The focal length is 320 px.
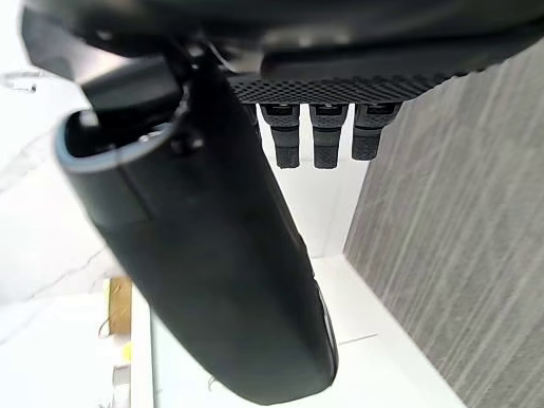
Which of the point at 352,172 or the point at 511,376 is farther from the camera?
the point at 352,172

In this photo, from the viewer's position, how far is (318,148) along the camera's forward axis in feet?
0.538

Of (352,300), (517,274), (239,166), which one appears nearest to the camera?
(239,166)

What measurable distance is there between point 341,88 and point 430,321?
103.1 centimetres

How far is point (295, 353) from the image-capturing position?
6.8cm

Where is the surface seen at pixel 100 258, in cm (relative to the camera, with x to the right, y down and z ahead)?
(-78.0, 24.6, 156.8)

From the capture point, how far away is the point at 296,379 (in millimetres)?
71

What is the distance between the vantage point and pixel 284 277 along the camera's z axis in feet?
0.205

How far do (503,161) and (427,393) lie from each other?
2.029ft

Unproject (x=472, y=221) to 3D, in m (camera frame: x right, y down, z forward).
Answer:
(0.510, 0.045, 0.775)

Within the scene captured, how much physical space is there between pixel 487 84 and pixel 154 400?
1.046 metres

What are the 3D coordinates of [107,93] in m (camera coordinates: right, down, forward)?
(-0.026, -0.017, 0.052)

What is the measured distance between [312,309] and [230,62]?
2.04 inches

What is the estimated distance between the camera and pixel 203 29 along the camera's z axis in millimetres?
48

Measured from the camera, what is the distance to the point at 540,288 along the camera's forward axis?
0.637m

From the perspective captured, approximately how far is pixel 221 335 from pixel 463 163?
2.942ft

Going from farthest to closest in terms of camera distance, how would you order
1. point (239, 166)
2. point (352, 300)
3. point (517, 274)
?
point (352, 300), point (517, 274), point (239, 166)

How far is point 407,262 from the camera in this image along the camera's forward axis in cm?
99.8

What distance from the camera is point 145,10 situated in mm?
45

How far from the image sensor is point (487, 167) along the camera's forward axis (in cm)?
72.9

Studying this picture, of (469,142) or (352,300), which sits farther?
(352,300)

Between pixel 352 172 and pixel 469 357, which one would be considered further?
pixel 352 172

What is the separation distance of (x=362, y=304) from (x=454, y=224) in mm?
405
